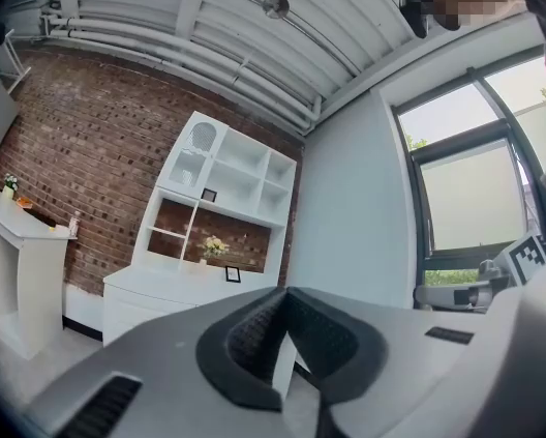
Given the surface at (x=391, y=300) and the surface at (x=251, y=135), the farther one from the lens is the surface at (x=251, y=135).
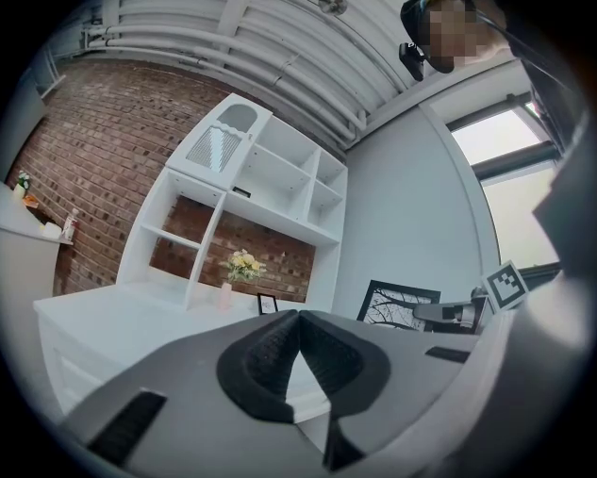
Given the surface at (x=319, y=208) and the surface at (x=416, y=206), the farther one from the lens is the surface at (x=319, y=208).
